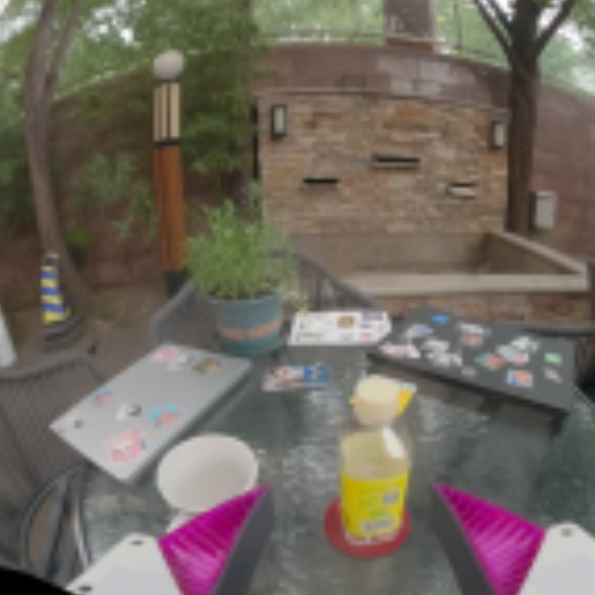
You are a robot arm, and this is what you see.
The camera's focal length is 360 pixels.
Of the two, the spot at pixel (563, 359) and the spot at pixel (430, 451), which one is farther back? The spot at pixel (563, 359).
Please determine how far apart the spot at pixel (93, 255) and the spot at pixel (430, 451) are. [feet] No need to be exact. 11 ft.
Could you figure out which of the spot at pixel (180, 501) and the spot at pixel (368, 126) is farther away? The spot at pixel (368, 126).
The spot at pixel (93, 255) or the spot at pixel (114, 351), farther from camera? The spot at pixel (93, 255).
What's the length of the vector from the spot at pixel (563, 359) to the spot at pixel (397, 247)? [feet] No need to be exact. 10 ft.
